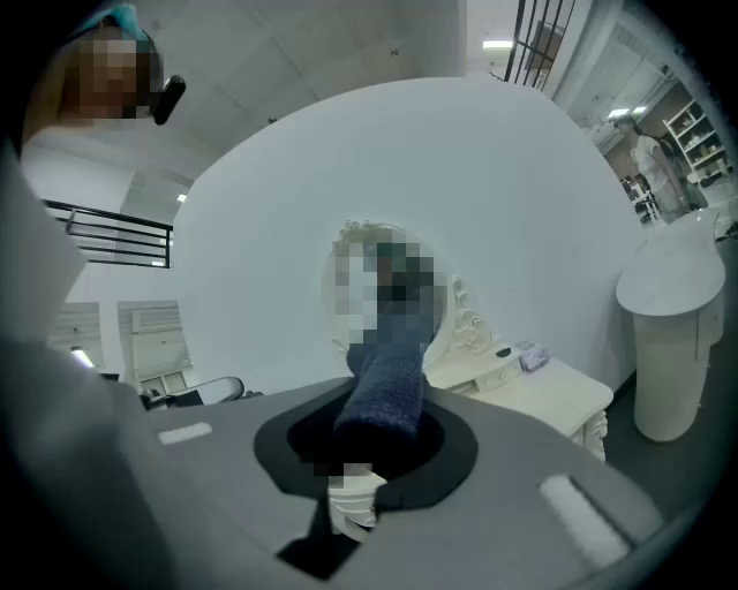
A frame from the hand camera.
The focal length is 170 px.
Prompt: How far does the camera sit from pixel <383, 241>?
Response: 29.5 in.

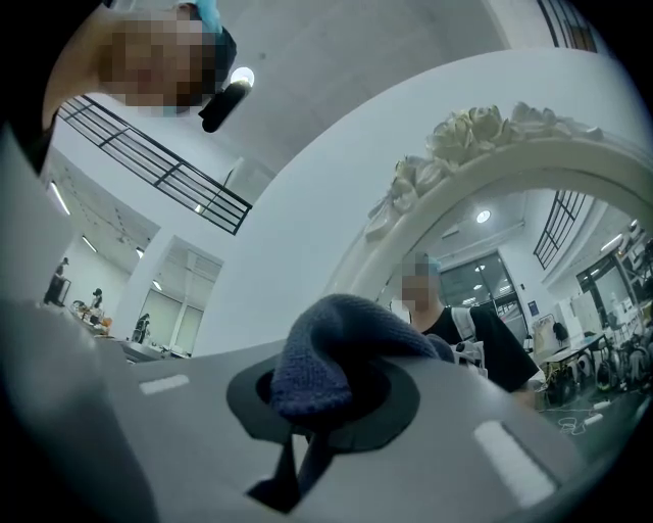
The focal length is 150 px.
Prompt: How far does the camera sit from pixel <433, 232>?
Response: 5.3 in.

